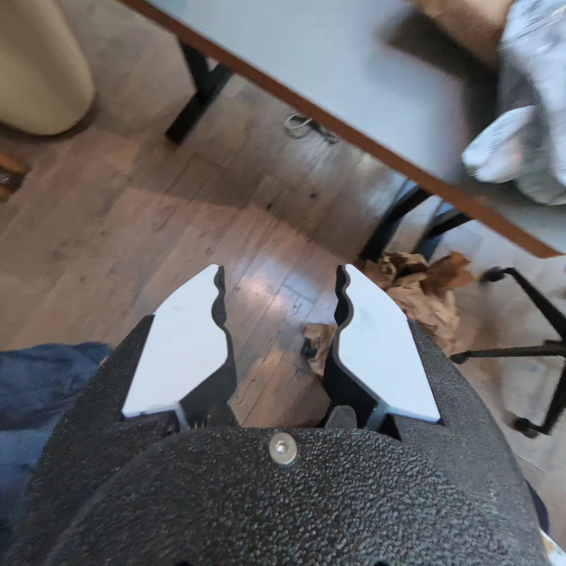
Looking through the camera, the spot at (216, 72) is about 108 centimeters away.
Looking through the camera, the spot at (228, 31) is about 35 centimeters away.
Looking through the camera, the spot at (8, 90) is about 81 centimeters away.
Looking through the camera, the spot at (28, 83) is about 83 centimeters away.
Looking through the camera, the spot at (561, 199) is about 28 centimeters away.
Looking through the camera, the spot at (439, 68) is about 34 centimeters away.
